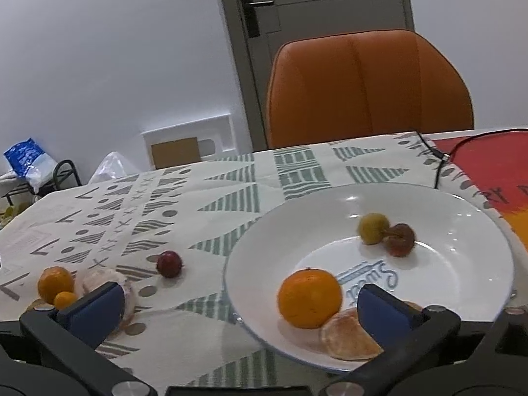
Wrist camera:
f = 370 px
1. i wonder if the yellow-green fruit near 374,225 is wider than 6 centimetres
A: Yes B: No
B
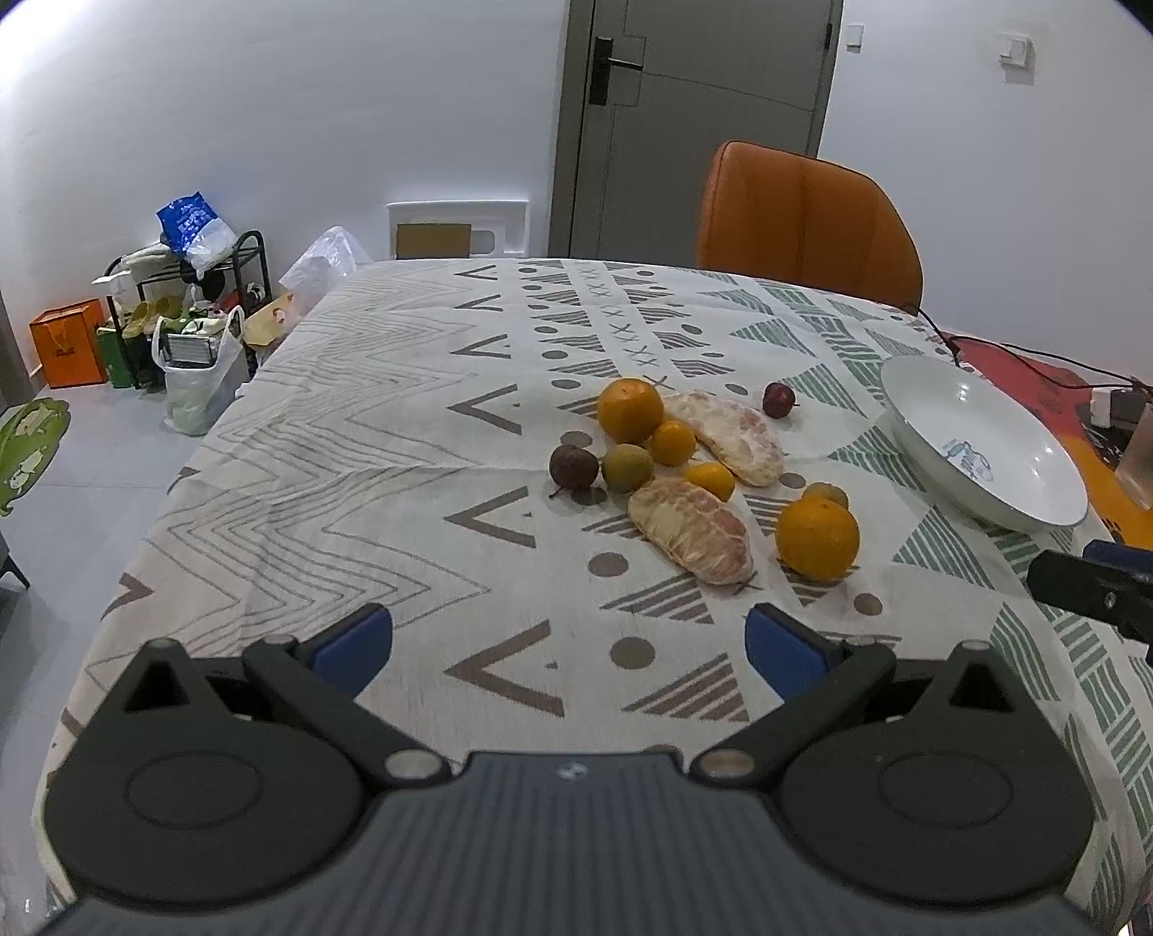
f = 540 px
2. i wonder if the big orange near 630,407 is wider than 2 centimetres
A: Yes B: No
A
